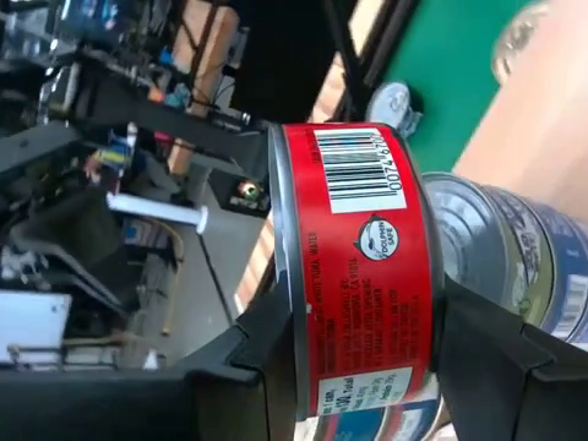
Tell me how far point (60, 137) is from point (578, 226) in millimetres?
285

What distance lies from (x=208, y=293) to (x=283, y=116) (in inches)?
90.38

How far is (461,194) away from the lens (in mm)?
157

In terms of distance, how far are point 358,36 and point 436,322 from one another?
0.678m

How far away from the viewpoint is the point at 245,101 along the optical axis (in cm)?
178.4

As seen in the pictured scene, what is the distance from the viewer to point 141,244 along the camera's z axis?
4985 mm

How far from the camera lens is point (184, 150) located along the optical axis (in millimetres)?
1932

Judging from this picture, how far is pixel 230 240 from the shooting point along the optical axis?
11.392ft

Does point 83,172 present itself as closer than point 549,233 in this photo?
No

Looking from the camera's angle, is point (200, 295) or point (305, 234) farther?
point (200, 295)

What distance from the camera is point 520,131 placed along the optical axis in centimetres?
24.5

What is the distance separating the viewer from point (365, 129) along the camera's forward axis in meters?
0.101

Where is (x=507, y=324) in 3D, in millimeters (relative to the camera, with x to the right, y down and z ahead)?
(39, 19, 69)

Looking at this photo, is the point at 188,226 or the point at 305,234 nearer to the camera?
the point at 305,234

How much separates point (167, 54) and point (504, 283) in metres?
2.014

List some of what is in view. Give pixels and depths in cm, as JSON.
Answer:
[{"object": "red-labelled can", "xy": [353, 270], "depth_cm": 8.2}]

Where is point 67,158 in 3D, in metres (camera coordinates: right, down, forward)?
(-0.133, -0.037, 0.246)

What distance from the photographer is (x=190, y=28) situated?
1.825m
